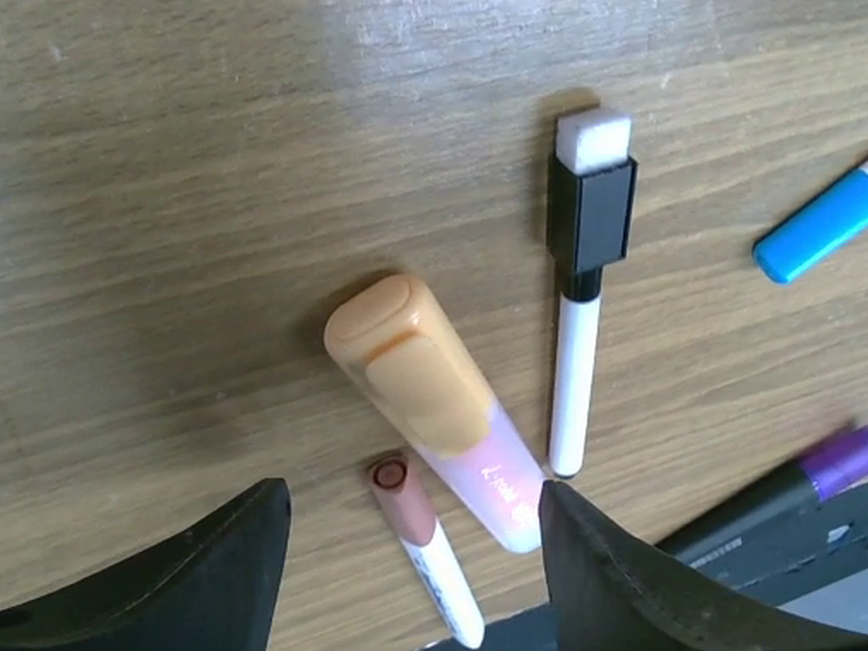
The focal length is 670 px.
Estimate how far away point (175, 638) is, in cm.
8.5
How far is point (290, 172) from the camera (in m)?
0.11
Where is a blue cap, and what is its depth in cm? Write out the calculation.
Location: (853, 203)
Edges: (805, 206), (836, 249)
Size in the image = sqrt((836 - 805)^2 + (249 - 206)^2) = 53 px
Real size ≈ 1.3 cm
Distance from the camera = focal length * real size / size in the image = 670 * 1.3 / 53 = 16.4 cm
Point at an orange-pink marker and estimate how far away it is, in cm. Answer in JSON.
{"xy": [408, 507], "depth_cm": 17.7}
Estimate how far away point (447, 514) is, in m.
0.21
